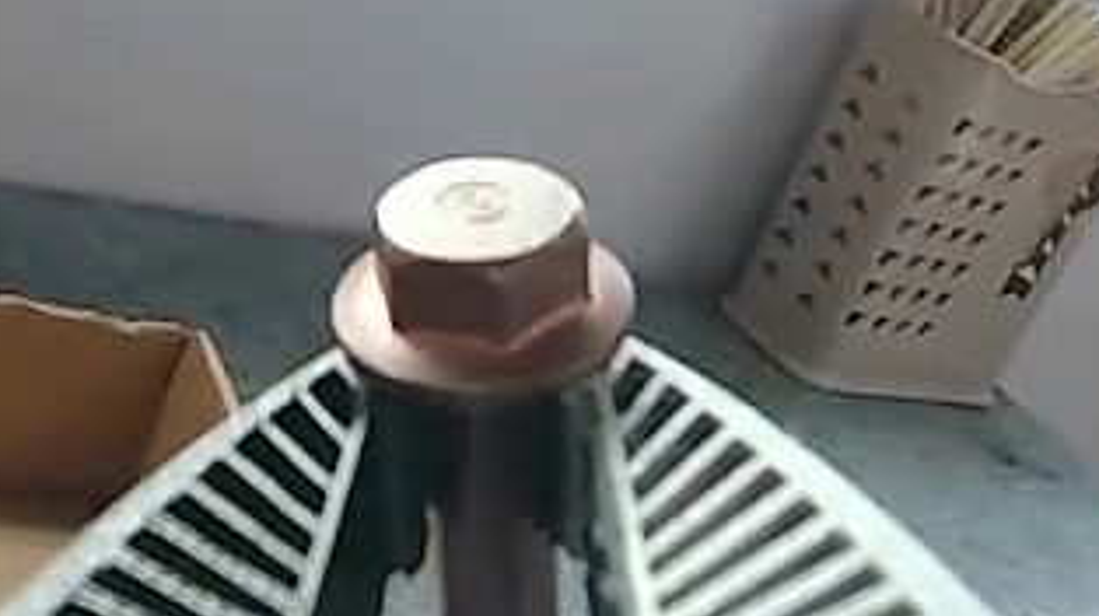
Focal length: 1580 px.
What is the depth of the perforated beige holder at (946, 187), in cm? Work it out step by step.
True span ≈ 11.6 cm
Edges: (803, 158), (1051, 281)
Span in pixels = √((1051 − 803)² + (281 − 158)²) = 277 px
Depth = focal length × true span ÷ span in pixels = 1580 × 11.6 ÷ 277 = 66.2 cm
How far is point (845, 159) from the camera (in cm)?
63.5
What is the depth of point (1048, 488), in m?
0.674
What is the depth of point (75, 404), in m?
0.370
